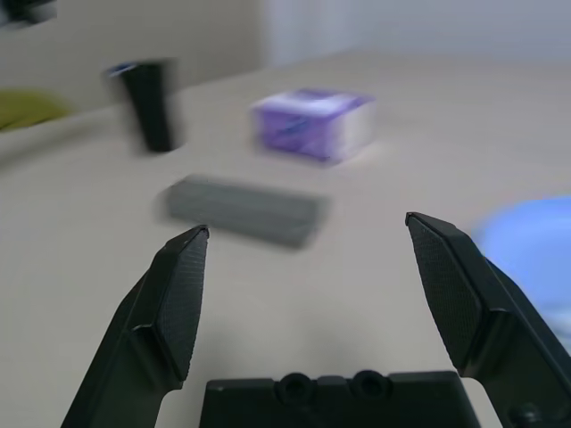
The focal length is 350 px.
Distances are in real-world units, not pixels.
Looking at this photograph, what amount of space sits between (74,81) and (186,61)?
1.167ft

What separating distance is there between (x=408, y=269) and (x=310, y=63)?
2.963 feet

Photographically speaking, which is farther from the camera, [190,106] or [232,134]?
[190,106]

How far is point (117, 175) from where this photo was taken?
0.459 m

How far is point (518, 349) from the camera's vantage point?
7.4 cm

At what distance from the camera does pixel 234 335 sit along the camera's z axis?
233 mm

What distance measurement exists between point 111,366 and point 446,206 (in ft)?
1.116

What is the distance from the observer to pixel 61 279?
0.957ft

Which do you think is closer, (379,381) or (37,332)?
(379,381)

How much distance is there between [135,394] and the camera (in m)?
0.077

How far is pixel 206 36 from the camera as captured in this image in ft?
3.913

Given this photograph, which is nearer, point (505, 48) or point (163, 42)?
point (505, 48)

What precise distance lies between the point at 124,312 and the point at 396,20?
4.020 feet

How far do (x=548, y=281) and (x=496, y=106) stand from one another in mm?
437

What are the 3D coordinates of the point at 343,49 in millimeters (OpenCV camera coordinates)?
(220, -572, 1222)

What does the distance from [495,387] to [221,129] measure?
1.816 ft

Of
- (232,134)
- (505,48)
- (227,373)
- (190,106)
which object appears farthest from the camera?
(505,48)

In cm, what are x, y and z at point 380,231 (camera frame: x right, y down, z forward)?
(9.0, 1.7, 31.9)

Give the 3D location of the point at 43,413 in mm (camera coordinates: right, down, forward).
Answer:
(-134, 113, 197)

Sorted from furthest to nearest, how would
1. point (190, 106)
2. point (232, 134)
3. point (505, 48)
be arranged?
point (505, 48) → point (190, 106) → point (232, 134)

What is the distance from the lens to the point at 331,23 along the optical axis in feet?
3.928

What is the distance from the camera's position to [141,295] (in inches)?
3.49

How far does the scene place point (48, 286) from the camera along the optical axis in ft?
0.936
